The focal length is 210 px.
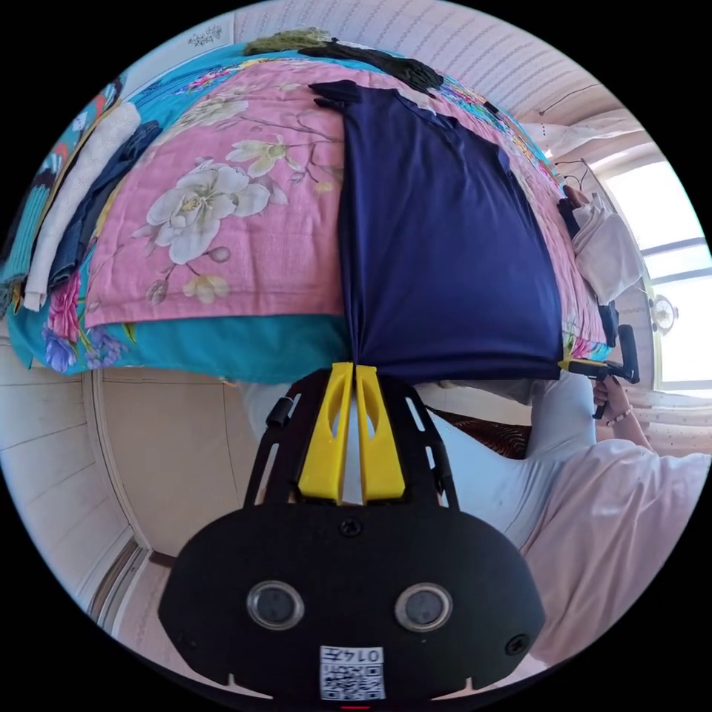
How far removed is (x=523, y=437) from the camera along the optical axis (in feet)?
1.348

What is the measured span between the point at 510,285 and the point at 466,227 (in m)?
0.121

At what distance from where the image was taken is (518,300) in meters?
0.290

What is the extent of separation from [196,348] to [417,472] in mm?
245

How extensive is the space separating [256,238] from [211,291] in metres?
0.068

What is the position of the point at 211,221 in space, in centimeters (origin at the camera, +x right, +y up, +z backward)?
(-15.2, 14.5, -15.1)

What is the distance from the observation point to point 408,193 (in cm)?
22.5

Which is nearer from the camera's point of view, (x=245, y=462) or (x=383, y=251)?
(x=383, y=251)

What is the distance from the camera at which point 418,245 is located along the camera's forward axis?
23.3cm

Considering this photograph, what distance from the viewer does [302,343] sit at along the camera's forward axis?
228 millimetres

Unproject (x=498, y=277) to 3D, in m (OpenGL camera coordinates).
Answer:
(0.222, 0.138, -0.274)

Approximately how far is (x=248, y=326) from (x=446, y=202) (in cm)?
33.1

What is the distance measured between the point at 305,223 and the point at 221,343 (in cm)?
15.8

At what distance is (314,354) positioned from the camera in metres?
0.234

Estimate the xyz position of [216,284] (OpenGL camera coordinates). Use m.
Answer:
(-0.140, 0.078, -0.169)

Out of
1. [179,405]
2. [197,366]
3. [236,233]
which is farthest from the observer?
[179,405]

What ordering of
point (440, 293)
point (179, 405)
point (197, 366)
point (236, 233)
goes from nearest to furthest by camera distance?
point (236, 233)
point (197, 366)
point (440, 293)
point (179, 405)

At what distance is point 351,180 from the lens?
0.636ft

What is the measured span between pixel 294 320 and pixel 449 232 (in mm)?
245

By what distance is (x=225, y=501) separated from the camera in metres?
0.656

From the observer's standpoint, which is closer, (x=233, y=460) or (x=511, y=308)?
(x=511, y=308)

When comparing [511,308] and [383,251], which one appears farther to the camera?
[511,308]

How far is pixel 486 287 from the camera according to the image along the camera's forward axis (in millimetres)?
266
